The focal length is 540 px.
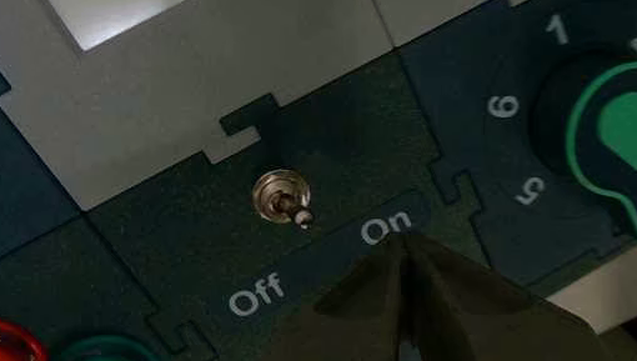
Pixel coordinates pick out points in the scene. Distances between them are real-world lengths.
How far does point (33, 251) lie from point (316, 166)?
8.4 centimetres

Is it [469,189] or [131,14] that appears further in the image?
[469,189]

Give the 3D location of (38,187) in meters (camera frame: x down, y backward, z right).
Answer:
(0.002, -0.156, -0.077)

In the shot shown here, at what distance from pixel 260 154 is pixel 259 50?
30 mm

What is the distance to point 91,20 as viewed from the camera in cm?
14.3

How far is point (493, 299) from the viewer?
92 mm

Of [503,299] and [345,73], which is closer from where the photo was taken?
[503,299]

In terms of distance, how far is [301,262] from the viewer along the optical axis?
0.580 ft

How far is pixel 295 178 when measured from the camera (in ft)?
0.542

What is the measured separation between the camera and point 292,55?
6.04 inches

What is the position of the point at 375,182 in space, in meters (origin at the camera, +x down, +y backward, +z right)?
(0.001, -0.171, 0.018)

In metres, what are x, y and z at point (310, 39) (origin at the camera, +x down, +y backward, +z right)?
(-0.040, -0.153, -0.002)

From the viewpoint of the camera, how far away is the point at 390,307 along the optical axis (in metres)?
0.093

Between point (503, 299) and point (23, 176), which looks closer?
point (503, 299)

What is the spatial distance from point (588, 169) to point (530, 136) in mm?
23

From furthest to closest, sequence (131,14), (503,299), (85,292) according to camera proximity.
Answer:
(85,292), (131,14), (503,299)

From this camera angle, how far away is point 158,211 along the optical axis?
16.4 centimetres

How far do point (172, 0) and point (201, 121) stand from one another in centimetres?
3.3

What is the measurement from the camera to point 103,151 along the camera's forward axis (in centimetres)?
15.5

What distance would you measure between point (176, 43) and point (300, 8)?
3.5 centimetres

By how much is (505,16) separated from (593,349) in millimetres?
114

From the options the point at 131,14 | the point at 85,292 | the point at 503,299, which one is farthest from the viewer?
the point at 85,292

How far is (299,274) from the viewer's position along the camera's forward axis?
178mm
